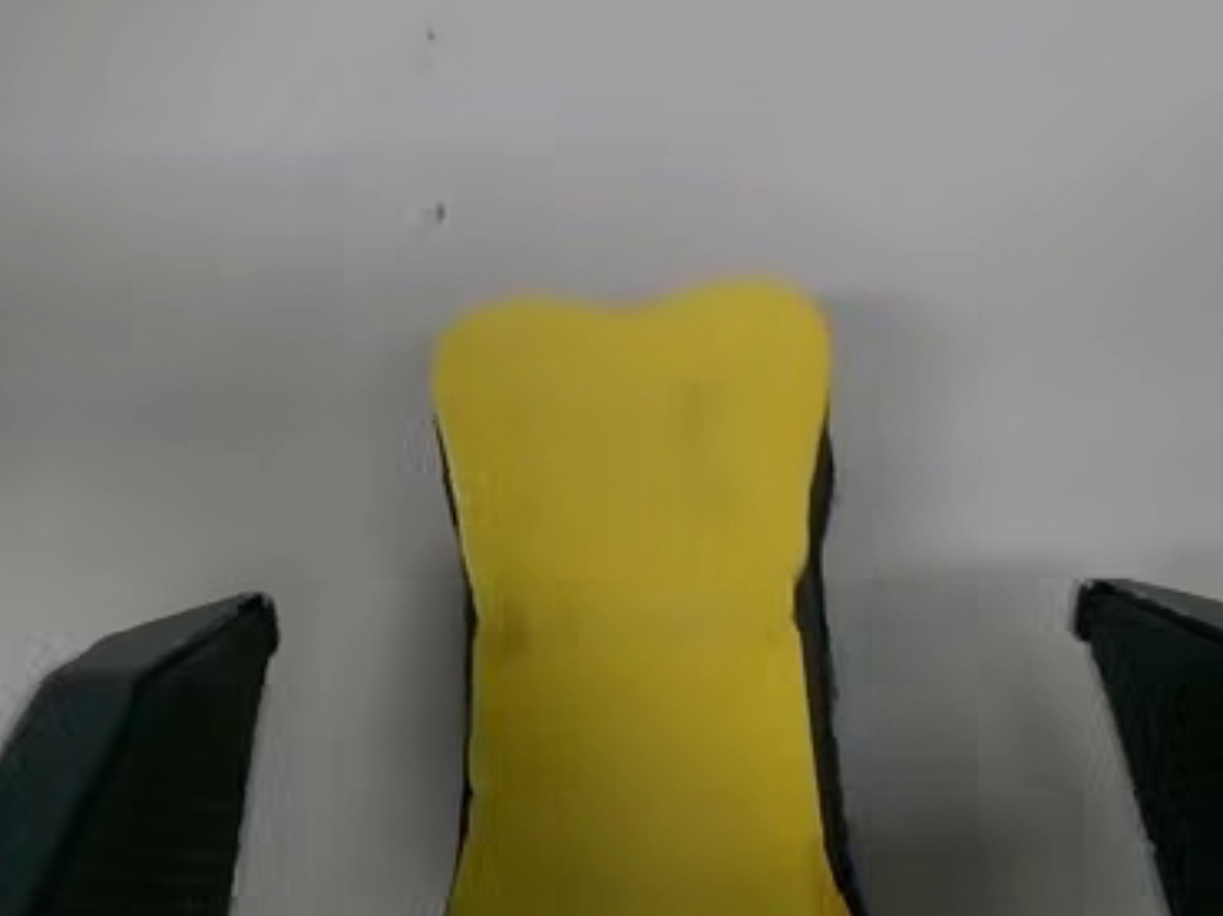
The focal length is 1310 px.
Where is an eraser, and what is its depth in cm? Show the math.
Position in the image: (639, 692)
Edge pixels: (470, 706), (830, 701)
Size in the image = sqrt((830 - 470)**2 + (706 - 701)**2) = 360 px
Physical size ~ 2.8 cm
Depth = focal length * physical size / size in the image = 1310 * 2.8 / 360 = 10.2 cm
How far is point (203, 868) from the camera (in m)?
0.084
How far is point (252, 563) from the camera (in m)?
0.126
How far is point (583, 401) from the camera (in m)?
0.114
